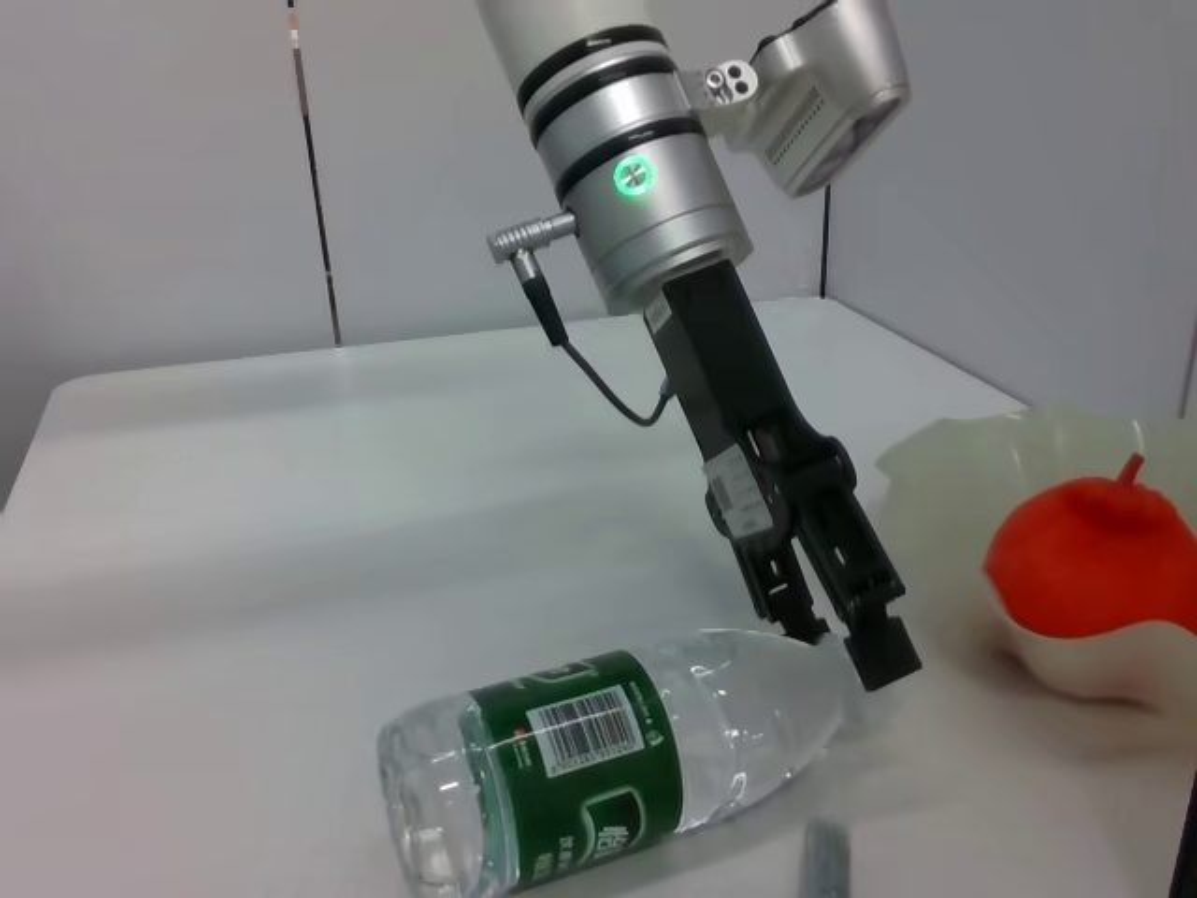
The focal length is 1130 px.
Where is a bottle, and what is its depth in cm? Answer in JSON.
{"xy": [526, 781], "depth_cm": 32.4}
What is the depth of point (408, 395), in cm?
76.8
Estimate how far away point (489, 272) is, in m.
0.885
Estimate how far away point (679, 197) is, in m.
0.384
